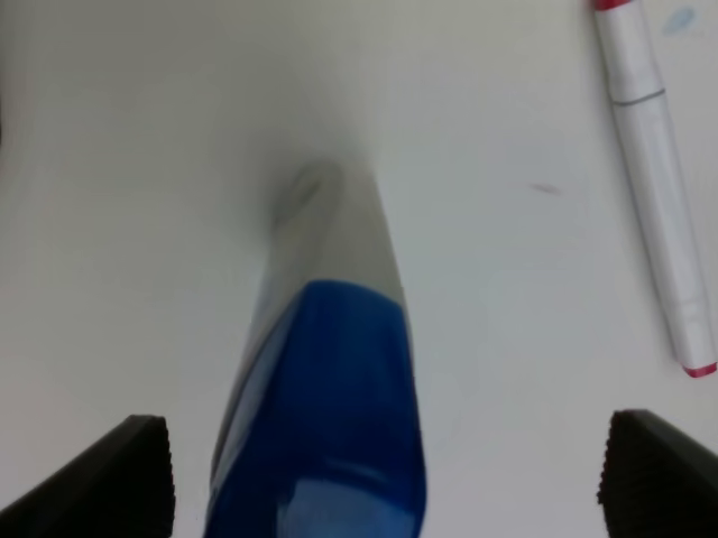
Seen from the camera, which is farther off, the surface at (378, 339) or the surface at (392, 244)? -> the surface at (392, 244)
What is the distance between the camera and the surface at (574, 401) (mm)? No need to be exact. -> 279 mm
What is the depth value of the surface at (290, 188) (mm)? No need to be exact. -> 239 mm
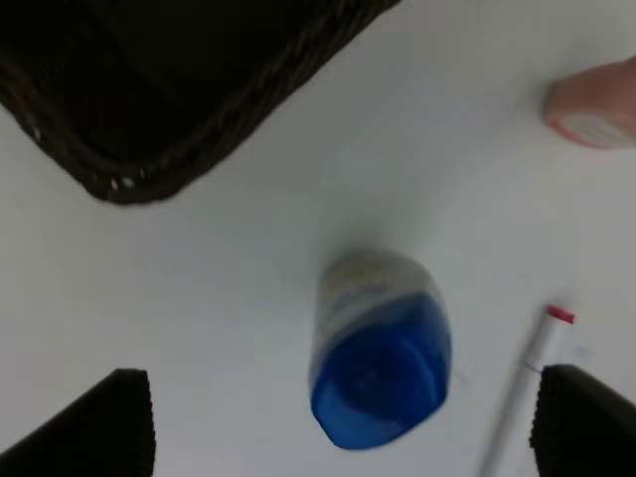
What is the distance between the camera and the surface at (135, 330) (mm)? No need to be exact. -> 343 mm
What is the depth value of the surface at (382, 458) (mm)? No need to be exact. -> 359 mm
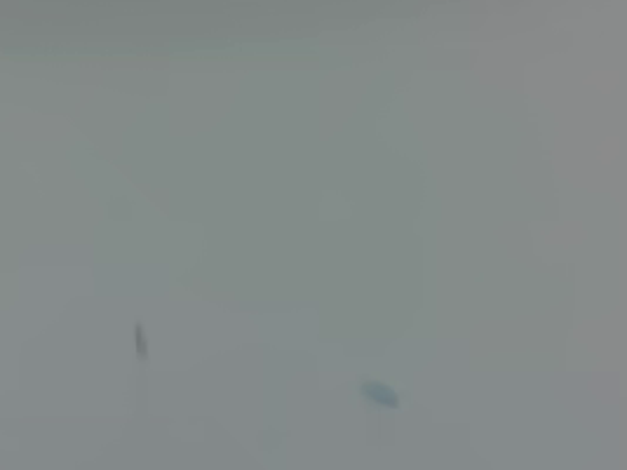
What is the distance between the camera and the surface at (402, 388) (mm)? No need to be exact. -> 411 mm
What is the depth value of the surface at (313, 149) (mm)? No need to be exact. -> 458 mm
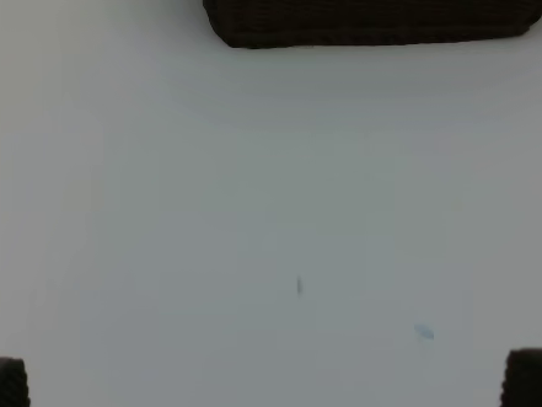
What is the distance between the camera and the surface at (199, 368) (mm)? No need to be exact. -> 378 mm
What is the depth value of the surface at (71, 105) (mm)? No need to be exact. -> 479 mm
